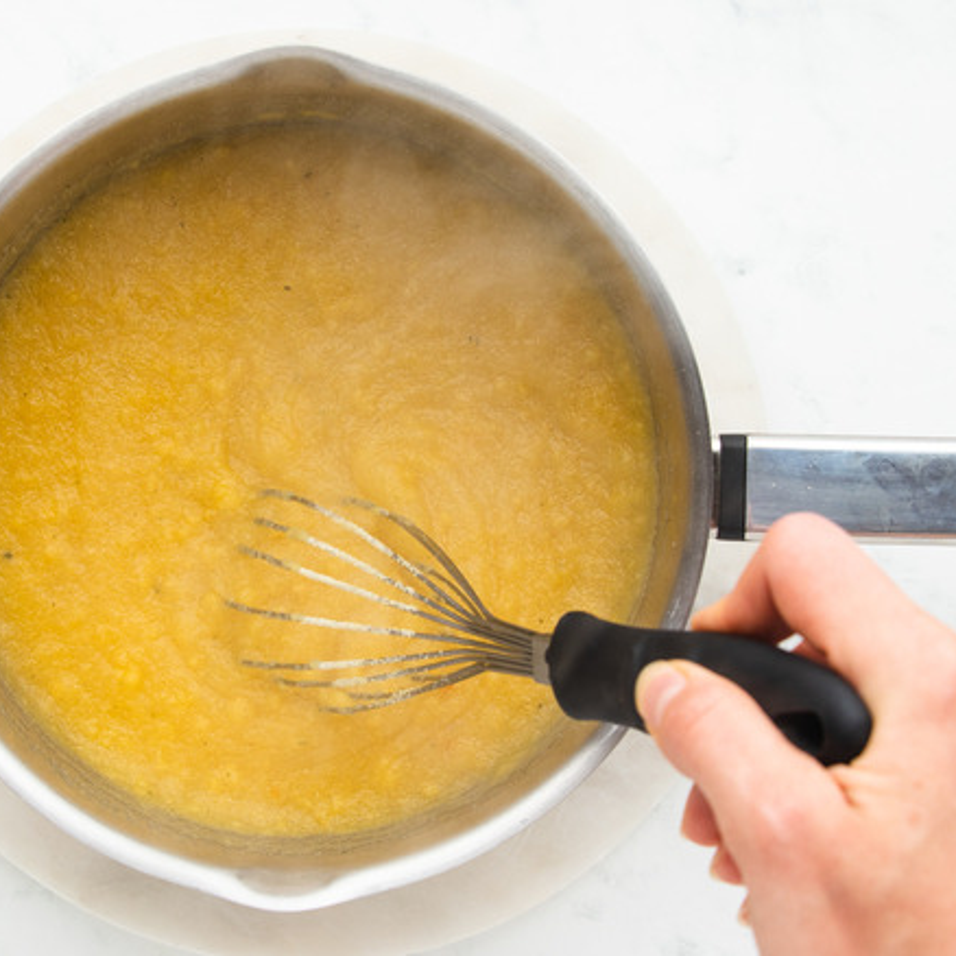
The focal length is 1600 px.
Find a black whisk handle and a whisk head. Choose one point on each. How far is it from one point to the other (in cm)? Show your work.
Black whisk handle: at (741, 660), depth ≈ 32.6 cm
Whisk head: at (389, 590), depth ≈ 43.3 cm
Gap in the image plane ≈ 6.9 cm
Depth gap = 43.3 − 32.6 = 10.7 cm
Distance = √(gap in the image plane² + depth gap²) = √(6.9² + 10.7²) = 12.7 cm
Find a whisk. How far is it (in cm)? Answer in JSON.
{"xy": [505, 644], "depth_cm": 38.9}
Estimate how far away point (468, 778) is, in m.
0.424
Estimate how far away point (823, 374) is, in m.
0.464
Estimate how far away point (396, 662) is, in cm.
42.3
